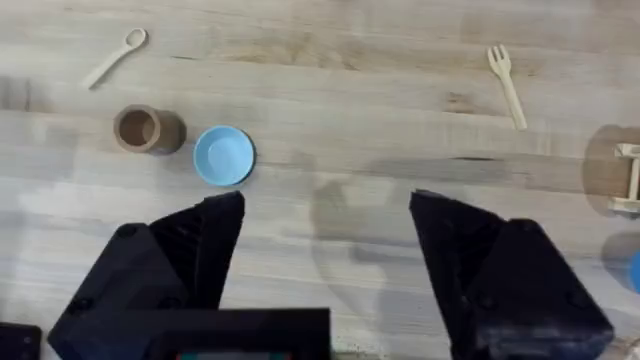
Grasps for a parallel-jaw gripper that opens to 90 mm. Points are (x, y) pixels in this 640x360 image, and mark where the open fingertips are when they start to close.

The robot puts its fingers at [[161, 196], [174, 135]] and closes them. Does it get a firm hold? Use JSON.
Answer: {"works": false, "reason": "finger_hits_object"}

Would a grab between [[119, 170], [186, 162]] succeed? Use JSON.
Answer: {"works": false, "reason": "slips"}

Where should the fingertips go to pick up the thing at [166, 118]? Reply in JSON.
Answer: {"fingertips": [[143, 162], [159, 101]]}

